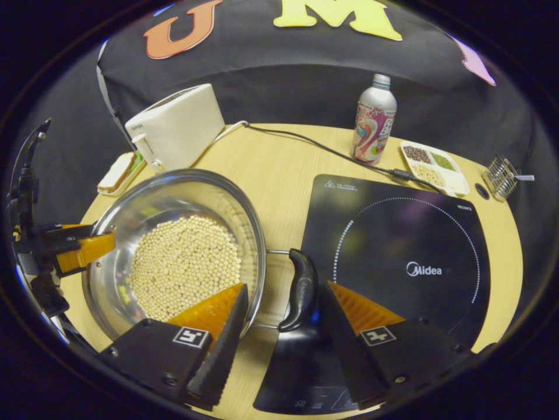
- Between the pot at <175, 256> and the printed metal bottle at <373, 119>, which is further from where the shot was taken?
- The printed metal bottle is deeper.
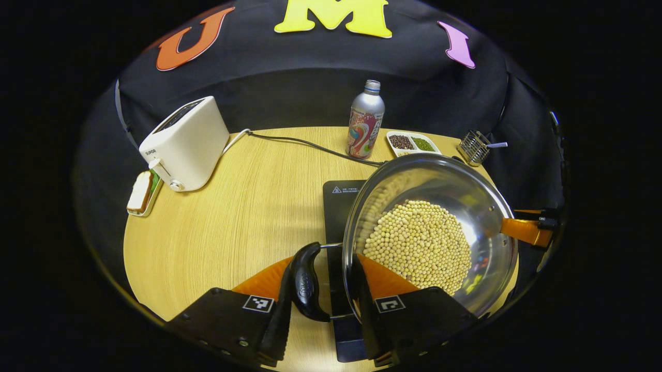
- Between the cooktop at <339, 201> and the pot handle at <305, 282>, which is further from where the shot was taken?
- The cooktop is deeper.
